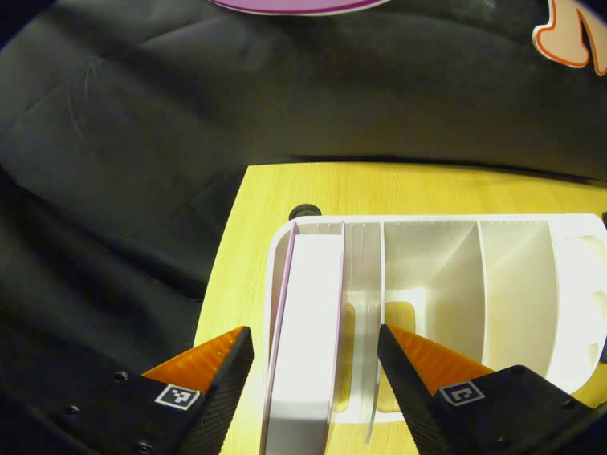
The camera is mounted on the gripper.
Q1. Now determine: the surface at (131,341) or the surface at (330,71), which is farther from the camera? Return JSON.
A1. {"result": "surface at (131,341)"}

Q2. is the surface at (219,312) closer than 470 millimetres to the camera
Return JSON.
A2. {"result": true}

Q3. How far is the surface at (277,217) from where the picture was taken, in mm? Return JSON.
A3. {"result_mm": 402}

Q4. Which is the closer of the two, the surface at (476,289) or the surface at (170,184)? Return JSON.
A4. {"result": "surface at (476,289)"}

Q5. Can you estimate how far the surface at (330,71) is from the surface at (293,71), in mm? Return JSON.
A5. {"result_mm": 44}

